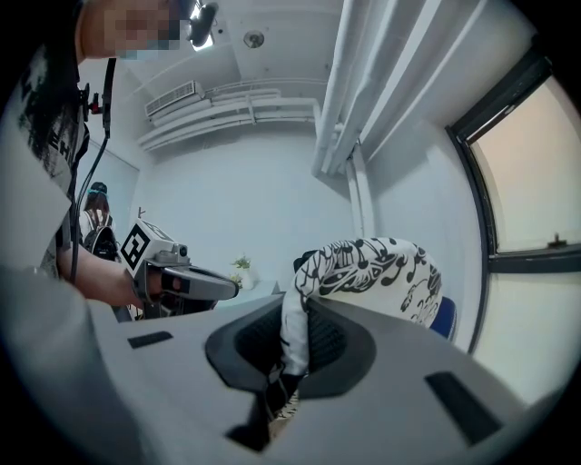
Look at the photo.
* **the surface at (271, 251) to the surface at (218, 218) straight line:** 0.75 meters.
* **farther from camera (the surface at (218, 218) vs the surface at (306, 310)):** The surface at (218, 218).
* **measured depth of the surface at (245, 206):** 1.53 meters.
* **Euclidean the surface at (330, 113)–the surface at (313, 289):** 1.10 meters.
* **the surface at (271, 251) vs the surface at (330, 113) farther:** The surface at (271, 251).
